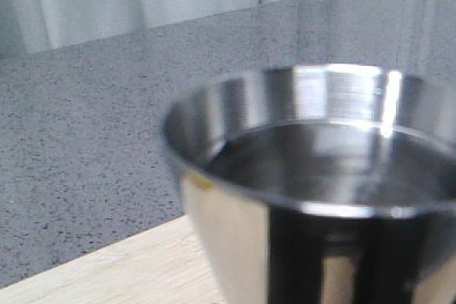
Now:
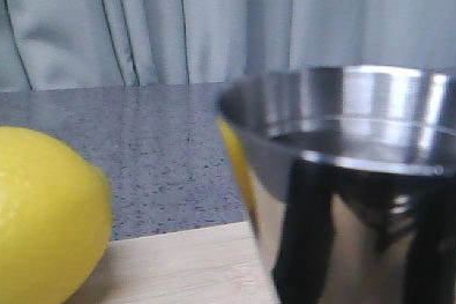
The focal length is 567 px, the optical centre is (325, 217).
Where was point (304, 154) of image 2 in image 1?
moved
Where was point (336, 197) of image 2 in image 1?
moved
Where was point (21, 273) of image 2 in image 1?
out of view
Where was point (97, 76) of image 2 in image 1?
out of view
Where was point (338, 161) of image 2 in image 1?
moved
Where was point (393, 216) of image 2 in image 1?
moved
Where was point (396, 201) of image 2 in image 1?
moved
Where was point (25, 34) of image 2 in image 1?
out of view
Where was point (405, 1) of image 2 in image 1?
out of view
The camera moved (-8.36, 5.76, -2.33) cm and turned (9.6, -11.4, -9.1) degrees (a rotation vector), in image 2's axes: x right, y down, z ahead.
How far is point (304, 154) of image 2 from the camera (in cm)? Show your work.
Match in image 1: it moved, so can't triangulate
Depth by eye ~ 6.1 cm
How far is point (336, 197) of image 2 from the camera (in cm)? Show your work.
Match in image 1: it moved, so can't triangulate
Depth by eye ~ 6.2 cm
